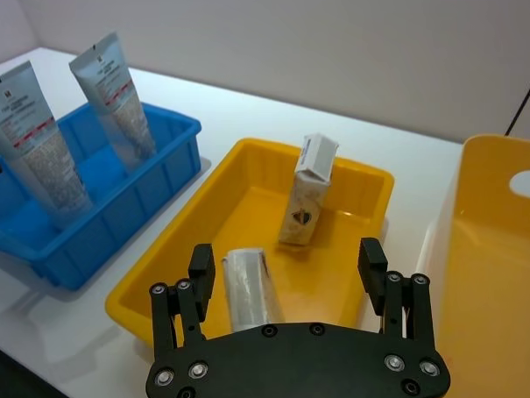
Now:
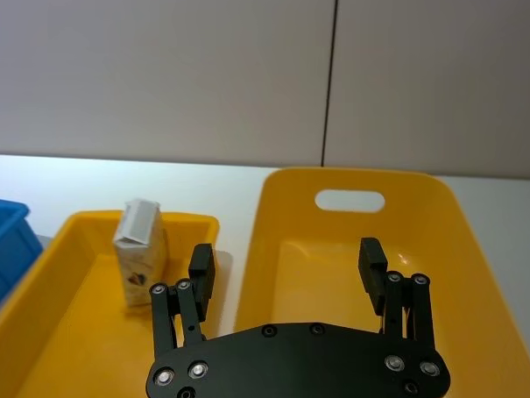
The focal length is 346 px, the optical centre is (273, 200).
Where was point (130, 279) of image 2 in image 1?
[295, 214]
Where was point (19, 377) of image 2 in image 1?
[179, 278]
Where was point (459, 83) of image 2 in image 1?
out of view
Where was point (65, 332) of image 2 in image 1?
[217, 251]
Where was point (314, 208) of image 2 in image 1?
[508, 190]
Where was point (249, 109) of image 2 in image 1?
[439, 64]
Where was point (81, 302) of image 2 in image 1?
[234, 227]
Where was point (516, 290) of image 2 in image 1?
out of view
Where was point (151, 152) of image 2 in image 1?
[310, 97]
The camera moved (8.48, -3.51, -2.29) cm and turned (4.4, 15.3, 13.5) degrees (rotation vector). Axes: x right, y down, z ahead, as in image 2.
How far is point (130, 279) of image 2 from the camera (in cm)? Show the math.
Same point in image 1: (295, 214)
Lens distortion: small
Without the rotation = (295, 214) rotated by (-4.4, -15.3, -13.5) degrees = (208, 247)
Shift in x = 208 - 130 = 78 px
Pixels from centre = 208 - 273 = -65 px
Depth = (focal length * move right - pixels from centre * move ahead) / shift = (346 * 8.48 - (-65) * (-2.29)) / 78 = (2934.08 - 148.85) / 78 = 2785.23 / 78 = 35.7 cm
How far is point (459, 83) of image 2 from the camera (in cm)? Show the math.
Same point in image 1: out of view, so can't triangulate
Estimated depth: about 44.5 cm
